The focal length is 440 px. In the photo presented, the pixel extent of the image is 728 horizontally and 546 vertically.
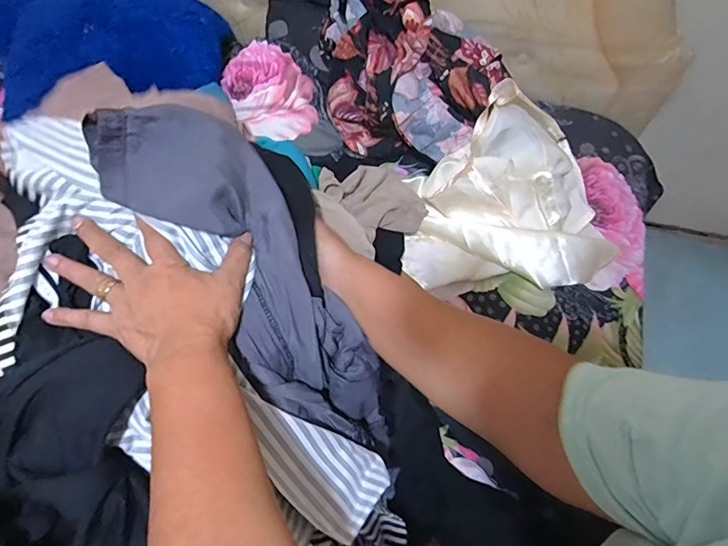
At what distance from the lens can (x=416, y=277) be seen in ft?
2.18

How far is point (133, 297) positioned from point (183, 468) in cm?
15.5

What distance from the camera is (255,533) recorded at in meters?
0.24

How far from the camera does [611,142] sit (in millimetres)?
795

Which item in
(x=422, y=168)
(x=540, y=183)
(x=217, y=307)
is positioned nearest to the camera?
(x=217, y=307)

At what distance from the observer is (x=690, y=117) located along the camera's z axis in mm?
1075

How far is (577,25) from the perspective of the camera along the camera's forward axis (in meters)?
0.73

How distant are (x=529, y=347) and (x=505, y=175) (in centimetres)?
34.5

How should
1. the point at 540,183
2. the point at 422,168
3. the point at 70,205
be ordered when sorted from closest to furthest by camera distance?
the point at 70,205 → the point at 540,183 → the point at 422,168

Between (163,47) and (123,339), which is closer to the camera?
(123,339)

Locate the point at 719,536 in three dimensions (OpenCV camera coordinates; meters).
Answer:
(0.169, 0.125, 0.206)

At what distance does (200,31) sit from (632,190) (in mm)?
783

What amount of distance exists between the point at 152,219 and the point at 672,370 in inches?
63.03

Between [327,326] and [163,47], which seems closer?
[327,326]

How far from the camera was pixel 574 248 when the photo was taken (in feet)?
2.07

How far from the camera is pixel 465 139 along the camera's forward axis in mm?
648

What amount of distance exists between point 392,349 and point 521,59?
0.69 meters

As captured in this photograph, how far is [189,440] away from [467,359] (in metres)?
0.21

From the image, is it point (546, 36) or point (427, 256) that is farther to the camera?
point (546, 36)

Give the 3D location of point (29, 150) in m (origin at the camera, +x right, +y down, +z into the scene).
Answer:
(-0.301, -0.111, 0.409)

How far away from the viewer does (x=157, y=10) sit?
0.73 meters

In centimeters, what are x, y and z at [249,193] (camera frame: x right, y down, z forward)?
(-10.1, -7.1, 39.8)

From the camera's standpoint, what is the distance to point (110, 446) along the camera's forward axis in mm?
351
